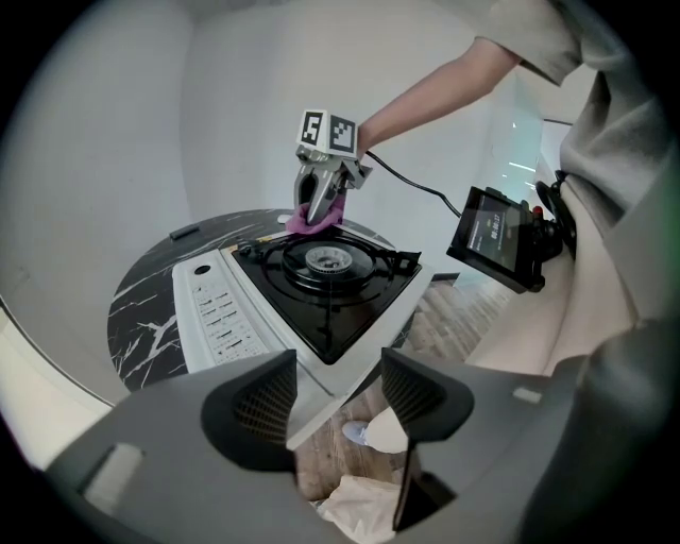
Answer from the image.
[INFO] pixel (x=320, y=200) depth value: 26.0 centimeters
[INFO] pixel (x=439, y=224) depth: 118.4 centimeters
[INFO] distance from pixel (x=434, y=336) to pixel (x=209, y=187): 187.4 centimeters
[INFO] depth difference (pixel (x=434, y=336) farther than pixel (x=381, y=155)): 28.8 centimeters
[INFO] dist pixel (x=337, y=381) to pixel (x=439, y=224): 145.1 centimeters
